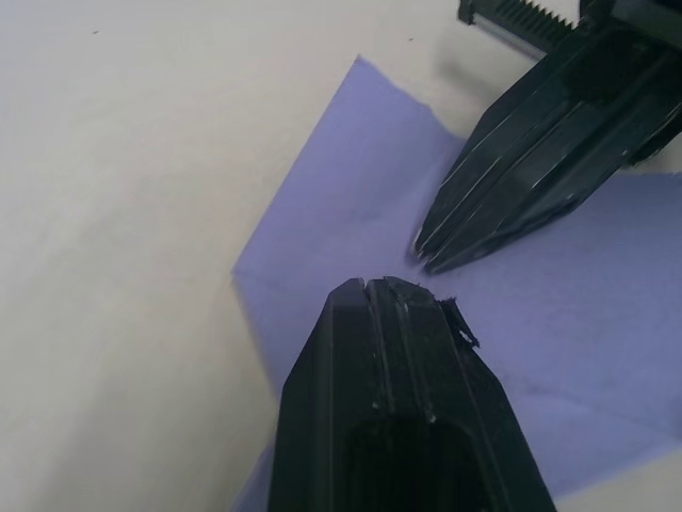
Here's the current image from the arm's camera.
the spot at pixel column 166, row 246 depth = 11.6 cm
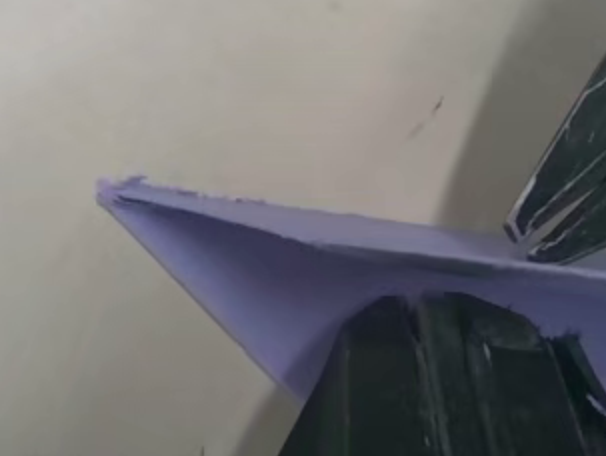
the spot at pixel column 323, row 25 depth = 12.9 cm
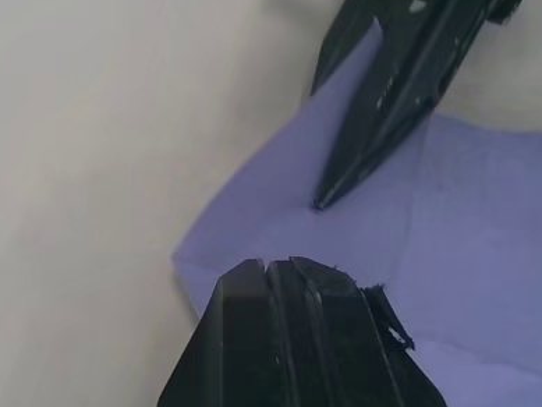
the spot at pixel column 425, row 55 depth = 13.8 cm
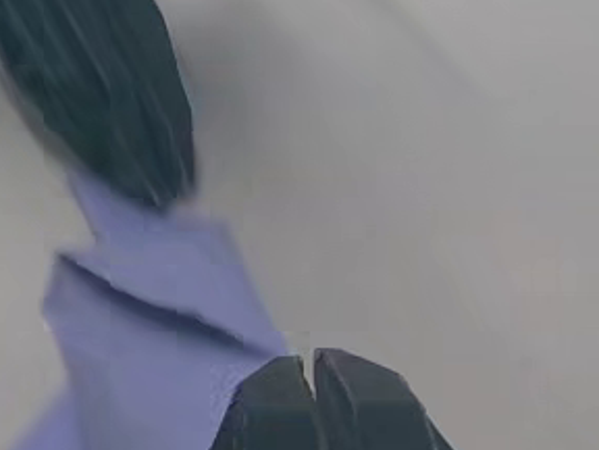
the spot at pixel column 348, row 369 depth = 8.7 cm
